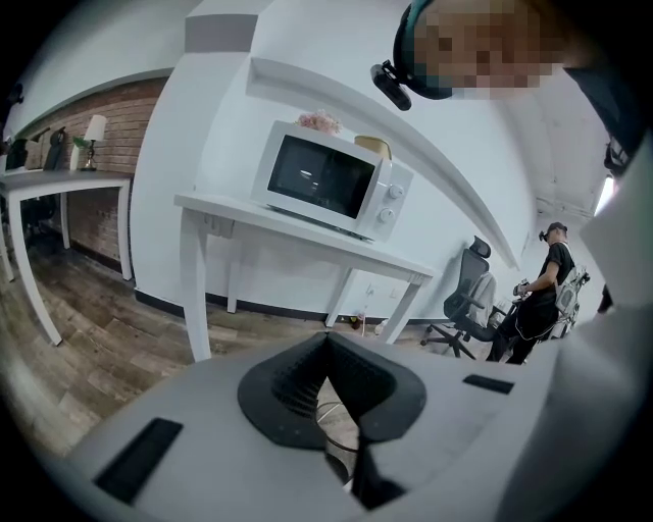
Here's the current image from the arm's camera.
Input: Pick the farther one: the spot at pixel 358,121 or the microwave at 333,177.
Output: spot at pixel 358,121
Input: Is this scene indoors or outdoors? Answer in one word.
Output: Indoors
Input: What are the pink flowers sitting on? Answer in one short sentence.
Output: The pink flowers are on top of the white microwave.
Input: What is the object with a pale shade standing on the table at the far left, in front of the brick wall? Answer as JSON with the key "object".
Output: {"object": "lamp"}
